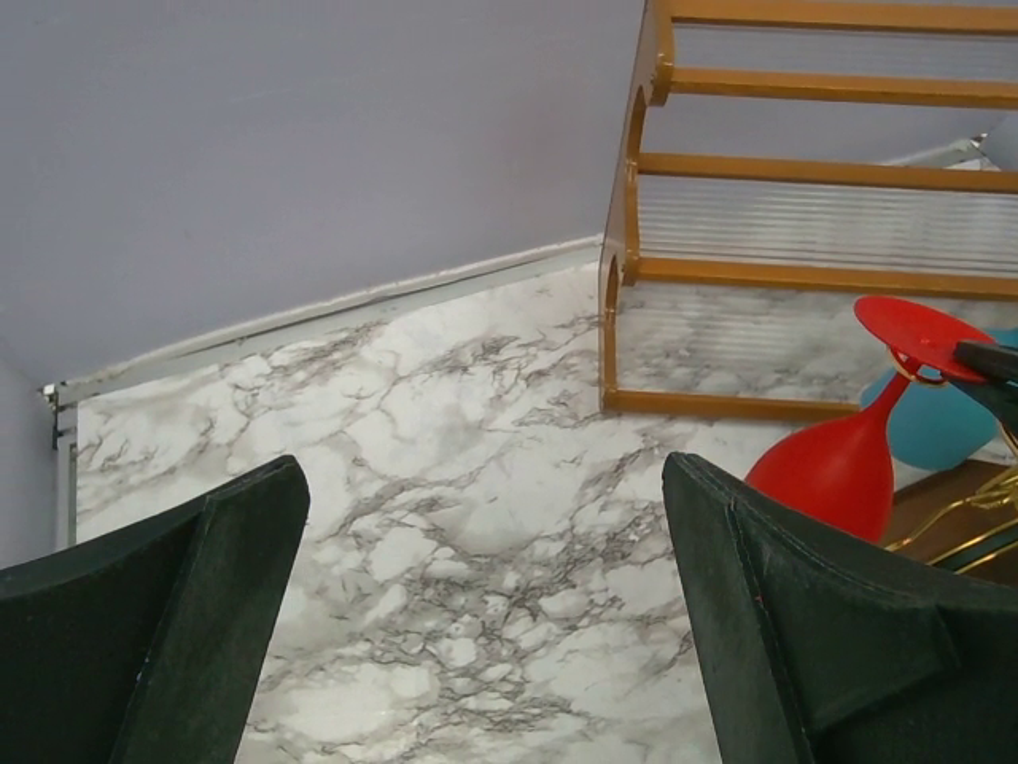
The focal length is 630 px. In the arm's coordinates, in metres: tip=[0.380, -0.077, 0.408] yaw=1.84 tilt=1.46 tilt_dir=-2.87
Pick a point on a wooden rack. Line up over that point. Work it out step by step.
Wooden rack: at (659, 78)
Where the gripper would land: (505, 694)
Error right in the picture ~ 0.100 m
Error up in the picture ~ 0.310 m
Picture right, in the arm's axes = (cos(yaw), sin(yaw)) = (cos(1.84), sin(1.84)) = (-0.266, 0.964)
Picture up, in the arm's axes = (-sin(yaw), cos(yaw)) = (-0.964, -0.266)
Move = error right * picture right + error up * picture up = 0.100 * (-0.266, 0.964) + 0.310 * (-0.964, -0.266) = (-0.325, 0.014) m
Target = tip + move = (0.380, -0.077) + (-0.325, 0.014) = (0.055, -0.063) m
Length of the move = sqrt((-0.325)**2 + 0.014**2) = 0.325 m
Lined up before the move (within 0.02 m)? 0.325 >= 0.02, so no
